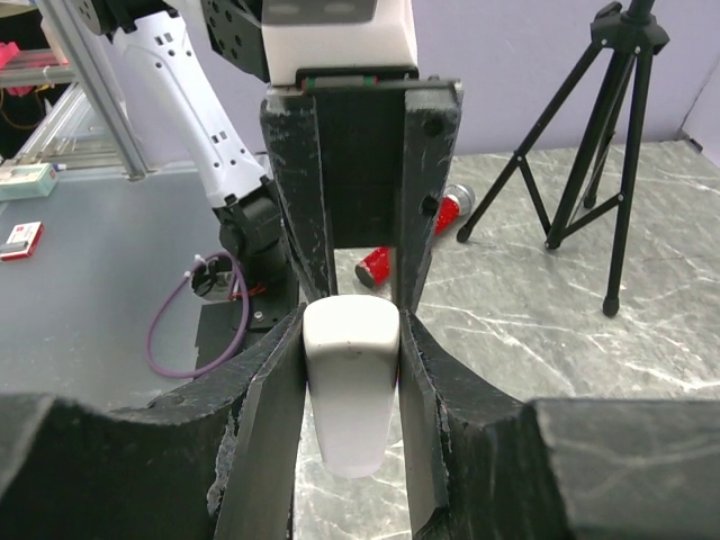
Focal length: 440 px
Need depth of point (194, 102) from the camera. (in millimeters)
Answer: 456 millimeters
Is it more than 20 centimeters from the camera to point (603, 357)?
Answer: yes
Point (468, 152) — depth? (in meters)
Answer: 0.844 meters
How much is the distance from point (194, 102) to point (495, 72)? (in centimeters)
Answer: 50.4 centimeters
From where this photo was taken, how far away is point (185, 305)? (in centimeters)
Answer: 58.9 centimeters
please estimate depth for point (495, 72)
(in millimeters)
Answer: 733 millimeters
